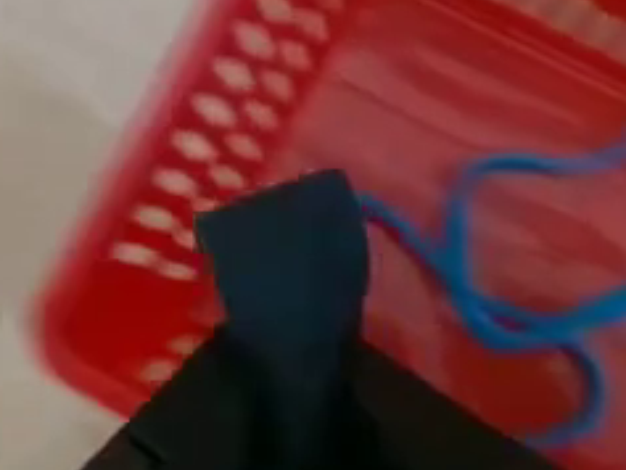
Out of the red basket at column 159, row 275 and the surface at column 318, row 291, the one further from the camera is the red basket at column 159, row 275.
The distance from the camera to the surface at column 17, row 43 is 19 cm.
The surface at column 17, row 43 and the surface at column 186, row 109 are 8 cm apart.
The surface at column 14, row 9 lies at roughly 19 cm from the camera.
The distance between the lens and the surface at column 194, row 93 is 13 cm.
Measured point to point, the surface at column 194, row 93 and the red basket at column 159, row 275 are 4 cm apart.
